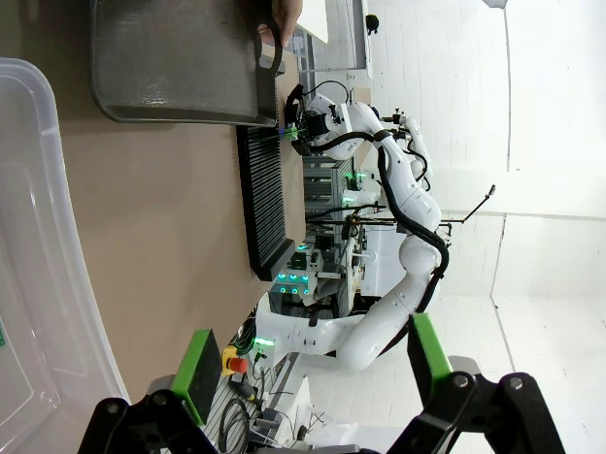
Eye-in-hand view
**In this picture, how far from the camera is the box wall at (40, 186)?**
200mm

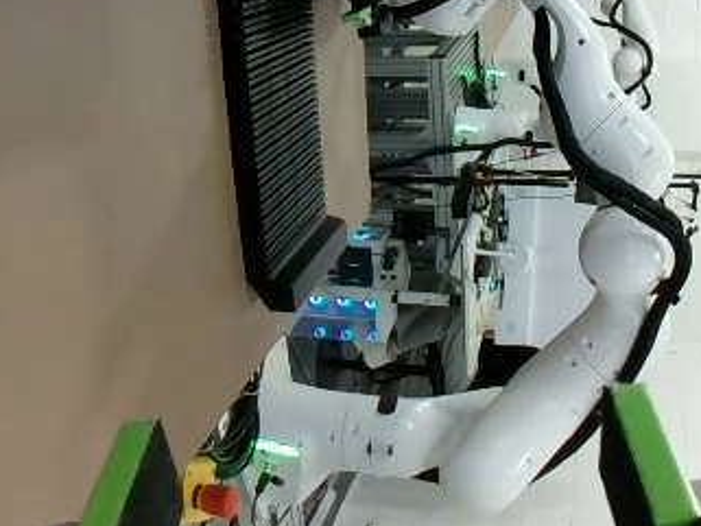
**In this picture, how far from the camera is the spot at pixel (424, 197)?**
2759mm

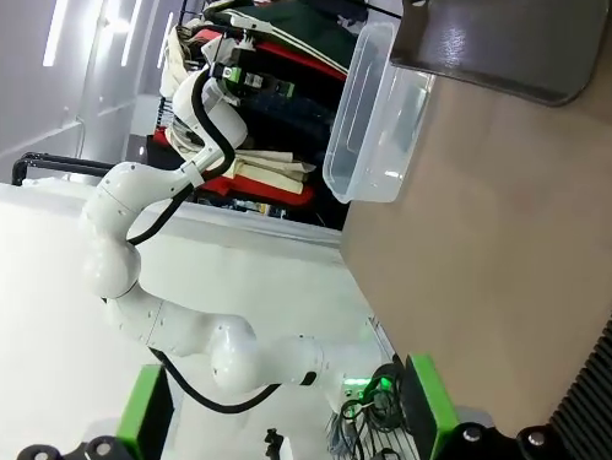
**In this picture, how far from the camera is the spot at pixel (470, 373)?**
494mm

